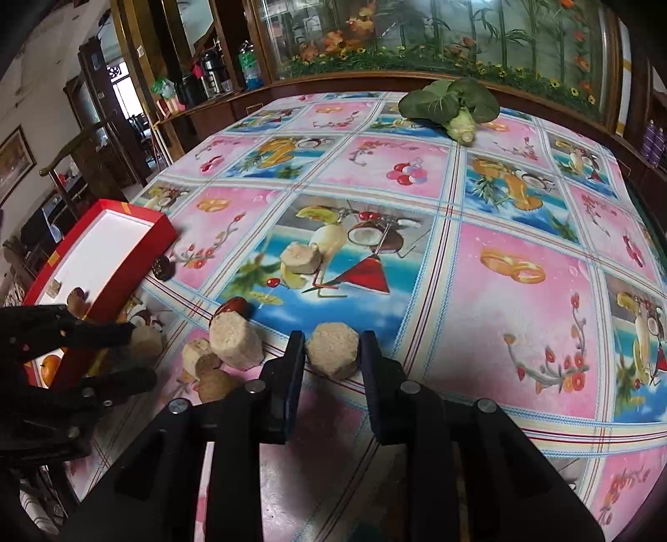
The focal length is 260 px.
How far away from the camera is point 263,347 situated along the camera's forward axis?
0.455ft

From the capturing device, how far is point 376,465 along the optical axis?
9.2 centimetres

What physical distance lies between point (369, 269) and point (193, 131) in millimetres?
2228

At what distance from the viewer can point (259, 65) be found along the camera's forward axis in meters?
1.014

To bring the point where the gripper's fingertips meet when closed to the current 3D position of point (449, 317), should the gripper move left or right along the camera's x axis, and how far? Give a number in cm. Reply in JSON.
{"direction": "right", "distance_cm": 6.6}

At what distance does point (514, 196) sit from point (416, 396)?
222 millimetres

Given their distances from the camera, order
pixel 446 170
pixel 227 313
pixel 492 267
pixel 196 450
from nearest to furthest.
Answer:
pixel 196 450
pixel 227 313
pixel 492 267
pixel 446 170

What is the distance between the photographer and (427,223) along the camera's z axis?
18.1 cm

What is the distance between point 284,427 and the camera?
6.4 centimetres

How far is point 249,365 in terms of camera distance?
127mm

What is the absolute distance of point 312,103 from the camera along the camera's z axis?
0.440 m

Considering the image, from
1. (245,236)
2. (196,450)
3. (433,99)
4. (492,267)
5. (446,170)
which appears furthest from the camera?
(433,99)

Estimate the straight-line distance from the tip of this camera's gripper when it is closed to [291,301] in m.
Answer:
0.044

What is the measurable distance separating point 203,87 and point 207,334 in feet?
5.999

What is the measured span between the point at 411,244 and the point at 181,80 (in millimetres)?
1801

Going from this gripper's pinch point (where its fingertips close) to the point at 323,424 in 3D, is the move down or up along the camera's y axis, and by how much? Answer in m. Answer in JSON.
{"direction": "down", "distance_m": 0.035}

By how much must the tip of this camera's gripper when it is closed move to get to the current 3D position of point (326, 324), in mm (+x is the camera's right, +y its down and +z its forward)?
(-3, -13, -10)

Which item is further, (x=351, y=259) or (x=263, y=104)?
(x=263, y=104)

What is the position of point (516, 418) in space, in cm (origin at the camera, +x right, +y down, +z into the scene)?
(9.4, 7.3, 8.9)

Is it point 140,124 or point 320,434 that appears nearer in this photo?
point 320,434

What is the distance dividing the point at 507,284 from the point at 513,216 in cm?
7.8

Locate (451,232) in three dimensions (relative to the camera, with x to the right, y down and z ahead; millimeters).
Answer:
(88, -31, 172)

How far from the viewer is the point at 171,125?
147.3 centimetres

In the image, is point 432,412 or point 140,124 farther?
point 140,124

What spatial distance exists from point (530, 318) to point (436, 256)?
7.7 cm

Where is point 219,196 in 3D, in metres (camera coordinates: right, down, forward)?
(-0.126, -0.089, 0.263)

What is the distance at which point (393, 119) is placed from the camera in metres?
0.342
